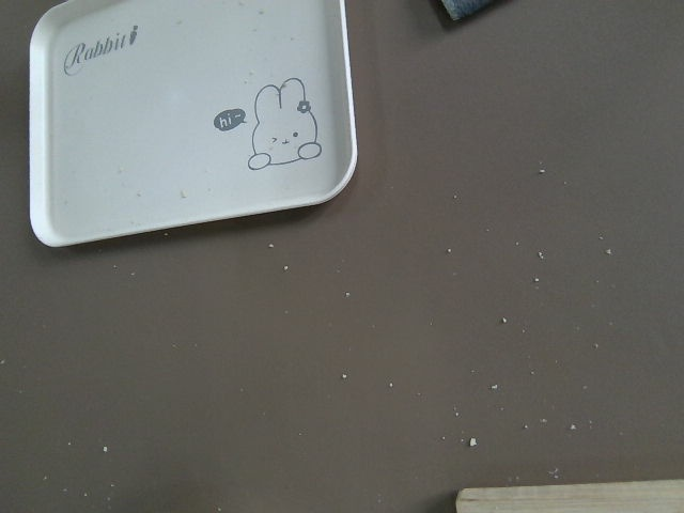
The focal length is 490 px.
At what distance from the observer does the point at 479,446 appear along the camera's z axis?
0.298 m

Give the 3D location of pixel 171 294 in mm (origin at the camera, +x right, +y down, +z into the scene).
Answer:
(-136, 31, 390)

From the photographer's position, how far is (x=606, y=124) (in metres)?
0.287

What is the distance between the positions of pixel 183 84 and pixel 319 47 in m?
0.120

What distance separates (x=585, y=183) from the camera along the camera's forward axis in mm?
289

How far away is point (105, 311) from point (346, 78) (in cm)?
27.3

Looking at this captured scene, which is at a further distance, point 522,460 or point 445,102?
point 445,102

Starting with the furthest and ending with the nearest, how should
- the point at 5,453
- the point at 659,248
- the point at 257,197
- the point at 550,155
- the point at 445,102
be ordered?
the point at 5,453 > the point at 257,197 > the point at 445,102 > the point at 550,155 > the point at 659,248

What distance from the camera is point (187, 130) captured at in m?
0.394

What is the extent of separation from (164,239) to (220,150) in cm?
8.6

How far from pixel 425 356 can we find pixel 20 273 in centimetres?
38.0

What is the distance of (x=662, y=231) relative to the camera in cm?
27.2

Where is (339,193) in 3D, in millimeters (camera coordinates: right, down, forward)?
(-3, -43, 344)

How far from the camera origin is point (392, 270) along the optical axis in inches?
12.85

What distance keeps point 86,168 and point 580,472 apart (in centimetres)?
43.8

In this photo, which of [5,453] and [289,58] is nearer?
[289,58]

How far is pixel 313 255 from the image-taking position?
0.348 metres

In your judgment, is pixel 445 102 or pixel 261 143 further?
pixel 261 143

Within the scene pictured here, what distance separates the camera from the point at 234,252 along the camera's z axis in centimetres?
37.2

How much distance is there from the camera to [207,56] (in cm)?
39.4

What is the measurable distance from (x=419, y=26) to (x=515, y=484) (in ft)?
0.972

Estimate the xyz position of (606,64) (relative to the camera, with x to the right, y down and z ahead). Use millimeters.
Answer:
(154, -112, 289)

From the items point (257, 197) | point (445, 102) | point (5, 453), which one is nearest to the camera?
point (445, 102)
